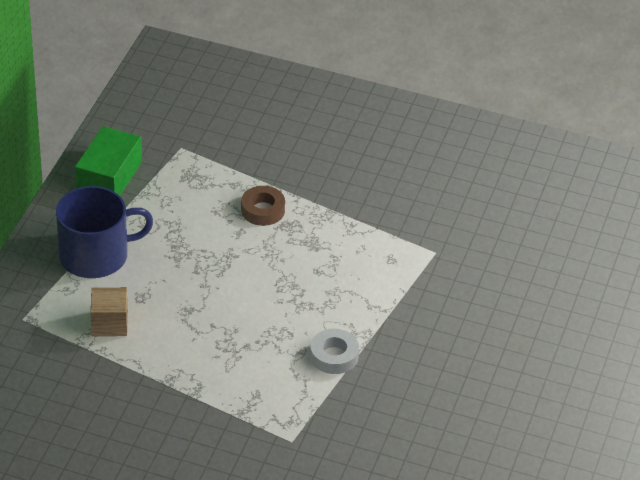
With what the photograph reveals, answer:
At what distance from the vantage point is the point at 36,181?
3693 mm

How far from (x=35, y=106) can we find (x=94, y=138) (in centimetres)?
49.0

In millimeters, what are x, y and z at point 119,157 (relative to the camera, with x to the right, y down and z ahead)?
(-275, -113, 3110)

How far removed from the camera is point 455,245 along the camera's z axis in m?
3.078

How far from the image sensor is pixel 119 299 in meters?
2.921

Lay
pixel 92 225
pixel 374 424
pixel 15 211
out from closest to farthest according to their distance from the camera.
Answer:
pixel 374 424 → pixel 92 225 → pixel 15 211

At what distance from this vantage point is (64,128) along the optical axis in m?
4.292

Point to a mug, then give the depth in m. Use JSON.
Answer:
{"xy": [95, 231], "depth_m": 3.068}

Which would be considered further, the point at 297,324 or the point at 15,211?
the point at 15,211

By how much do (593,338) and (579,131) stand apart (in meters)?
1.419

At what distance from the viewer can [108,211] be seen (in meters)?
3.040

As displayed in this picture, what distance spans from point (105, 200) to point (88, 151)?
0.383ft

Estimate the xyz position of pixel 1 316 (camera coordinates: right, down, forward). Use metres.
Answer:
(-0.415, 0.100, 2.956)

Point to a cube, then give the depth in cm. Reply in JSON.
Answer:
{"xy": [109, 311], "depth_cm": 290.5}

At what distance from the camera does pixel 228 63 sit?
3336mm

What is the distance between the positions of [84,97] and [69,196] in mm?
1371

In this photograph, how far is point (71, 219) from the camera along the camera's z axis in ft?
9.974

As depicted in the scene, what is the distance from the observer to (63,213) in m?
3.015

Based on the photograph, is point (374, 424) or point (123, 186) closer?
point (374, 424)
